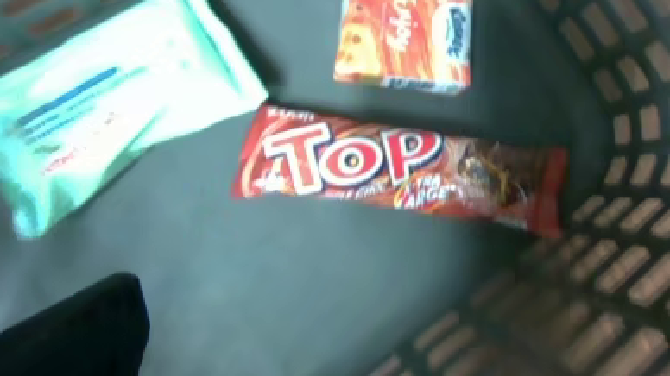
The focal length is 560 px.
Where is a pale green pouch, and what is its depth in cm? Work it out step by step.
Pixel: (145, 80)
Edges: (73, 38), (138, 156)
Size in the image = √((138 − 73)² + (156 − 38)²) = 135 px
True size ≈ 6.6 cm
Depth = focal length × true size / size in the image = 560 × 6.6 / 135 = 27.4 cm
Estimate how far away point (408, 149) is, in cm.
29.9
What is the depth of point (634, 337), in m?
0.194
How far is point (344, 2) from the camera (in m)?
0.309
